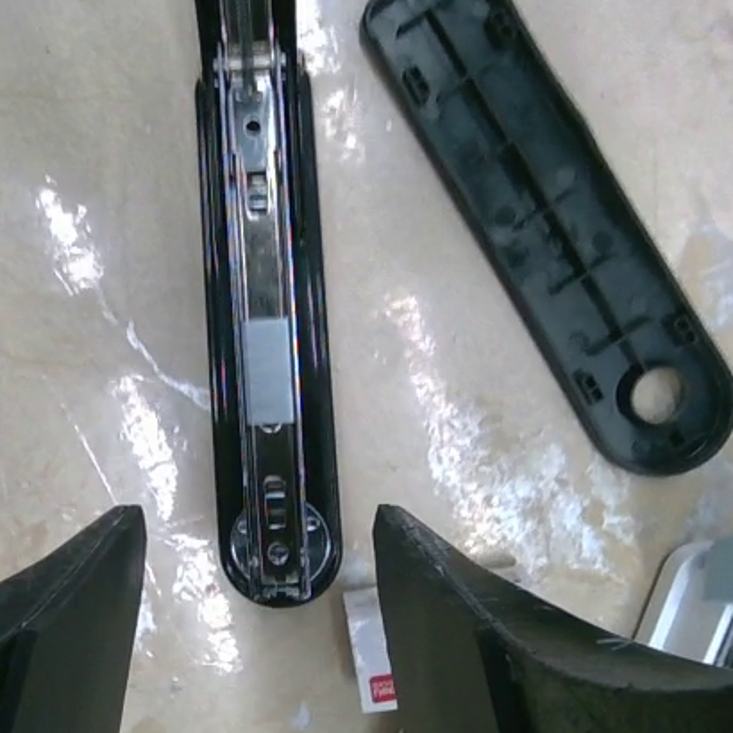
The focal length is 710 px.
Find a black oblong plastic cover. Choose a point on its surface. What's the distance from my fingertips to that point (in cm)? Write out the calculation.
Where the fingertips would meet: at (257, 521), depth: about 14.9 cm
Black oblong plastic cover: at (590, 283), depth: about 19.6 cm
Ahead = object depth - fingertip depth = 19.6 - 14.9 = 4.7 cm
Right of the fingertips: about 9.3 cm
Down from the fingertips: about -6.1 cm
Total distance = sqrt(ahead^2 + right^2 + down^2) = sqrt(4.7^2 + 9.3^2 + (-6.1)^2) = 12.1 cm
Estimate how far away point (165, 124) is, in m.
0.20
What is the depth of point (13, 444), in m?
0.21
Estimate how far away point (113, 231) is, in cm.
20.3
